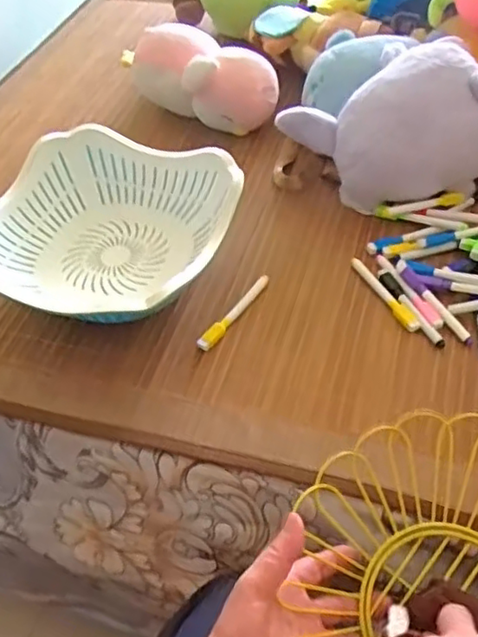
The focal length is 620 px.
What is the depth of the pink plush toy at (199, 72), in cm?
87.4
